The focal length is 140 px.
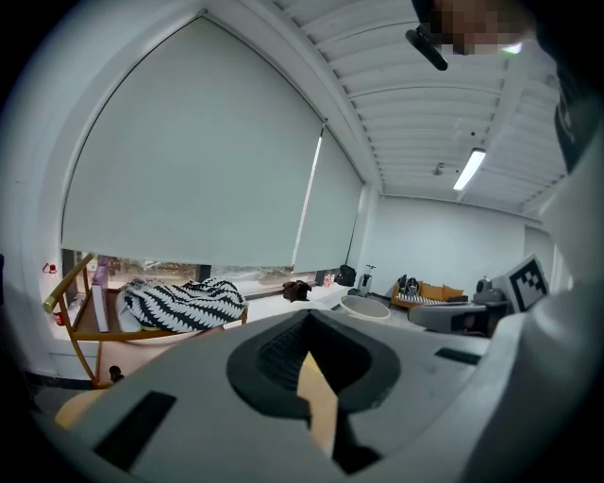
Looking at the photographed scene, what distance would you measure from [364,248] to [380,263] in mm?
762

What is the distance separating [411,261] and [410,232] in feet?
2.279

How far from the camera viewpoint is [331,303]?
6.512 ft

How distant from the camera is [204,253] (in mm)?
782

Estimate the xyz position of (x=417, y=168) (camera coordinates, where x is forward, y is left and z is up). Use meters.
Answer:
(2.178, -2.223, 1.388)

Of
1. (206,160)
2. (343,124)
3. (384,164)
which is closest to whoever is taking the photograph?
(206,160)

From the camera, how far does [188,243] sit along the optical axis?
699 millimetres

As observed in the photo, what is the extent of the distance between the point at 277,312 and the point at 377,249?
9.959ft

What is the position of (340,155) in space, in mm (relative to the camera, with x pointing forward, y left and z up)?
(1920, -540, 1262)

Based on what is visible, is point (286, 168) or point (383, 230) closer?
point (286, 168)

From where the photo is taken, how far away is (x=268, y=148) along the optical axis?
1003mm

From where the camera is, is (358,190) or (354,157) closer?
(354,157)

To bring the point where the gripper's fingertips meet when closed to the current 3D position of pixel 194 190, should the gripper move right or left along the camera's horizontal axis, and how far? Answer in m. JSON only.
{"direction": "left", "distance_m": 0.638}

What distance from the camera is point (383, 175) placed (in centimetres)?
289.7

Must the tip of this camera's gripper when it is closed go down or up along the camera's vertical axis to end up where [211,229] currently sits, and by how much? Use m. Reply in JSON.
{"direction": "up", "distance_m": 0.112}

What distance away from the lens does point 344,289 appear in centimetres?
233.9

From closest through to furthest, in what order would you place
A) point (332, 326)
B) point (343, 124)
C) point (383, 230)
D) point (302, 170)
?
point (332, 326) < point (302, 170) < point (343, 124) < point (383, 230)

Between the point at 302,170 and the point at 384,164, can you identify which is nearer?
the point at 302,170

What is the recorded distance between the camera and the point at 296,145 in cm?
122.8

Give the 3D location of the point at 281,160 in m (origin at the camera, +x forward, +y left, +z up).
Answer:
(1.130, 0.194, 0.677)

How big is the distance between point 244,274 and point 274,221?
0.590 m

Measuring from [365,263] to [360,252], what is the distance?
2.153ft

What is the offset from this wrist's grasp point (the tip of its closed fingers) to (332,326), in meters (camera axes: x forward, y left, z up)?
(-0.029, -0.010, -0.003)

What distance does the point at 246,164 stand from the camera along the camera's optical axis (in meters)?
0.898

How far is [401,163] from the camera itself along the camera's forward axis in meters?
2.256

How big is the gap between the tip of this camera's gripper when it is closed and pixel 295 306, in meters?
1.187

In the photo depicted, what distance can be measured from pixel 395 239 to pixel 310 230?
103.23 inches
